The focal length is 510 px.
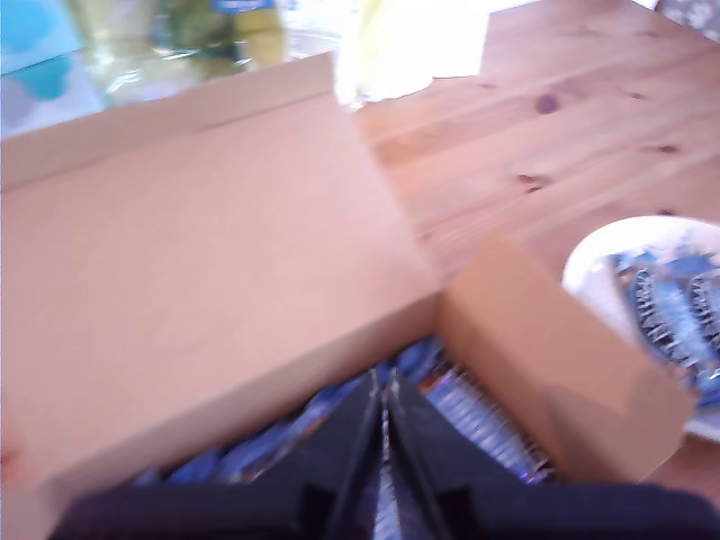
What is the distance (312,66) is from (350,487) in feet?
0.860

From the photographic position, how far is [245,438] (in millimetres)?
300

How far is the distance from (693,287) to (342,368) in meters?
0.275

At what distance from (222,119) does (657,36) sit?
2.209 feet

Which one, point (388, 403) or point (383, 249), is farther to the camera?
point (383, 249)

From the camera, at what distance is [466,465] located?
3.32 inches

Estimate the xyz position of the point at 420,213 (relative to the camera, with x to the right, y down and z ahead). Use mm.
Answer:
(49, -59, 475)

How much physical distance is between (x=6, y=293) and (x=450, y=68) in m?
0.533

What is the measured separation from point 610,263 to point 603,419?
0.653 feet

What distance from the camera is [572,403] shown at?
0.855 ft

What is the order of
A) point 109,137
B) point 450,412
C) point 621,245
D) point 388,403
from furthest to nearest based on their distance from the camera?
1. point 621,245
2. point 450,412
3. point 109,137
4. point 388,403

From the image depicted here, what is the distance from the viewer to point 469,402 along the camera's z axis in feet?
0.963

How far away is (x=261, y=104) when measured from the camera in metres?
0.293

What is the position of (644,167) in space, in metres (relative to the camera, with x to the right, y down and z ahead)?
(0.280, -0.111, 0.518)

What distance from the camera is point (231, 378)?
0.259m

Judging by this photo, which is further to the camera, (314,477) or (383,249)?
(383,249)

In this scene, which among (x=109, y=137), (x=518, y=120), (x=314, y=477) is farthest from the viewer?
(x=518, y=120)

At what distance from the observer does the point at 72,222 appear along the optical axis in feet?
0.840

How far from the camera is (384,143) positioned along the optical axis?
1.782 ft

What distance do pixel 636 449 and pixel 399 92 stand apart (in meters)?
0.472

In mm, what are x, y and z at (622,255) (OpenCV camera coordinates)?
(207, -17, 415)

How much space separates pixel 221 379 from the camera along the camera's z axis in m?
0.258

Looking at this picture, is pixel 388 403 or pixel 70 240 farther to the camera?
pixel 70 240
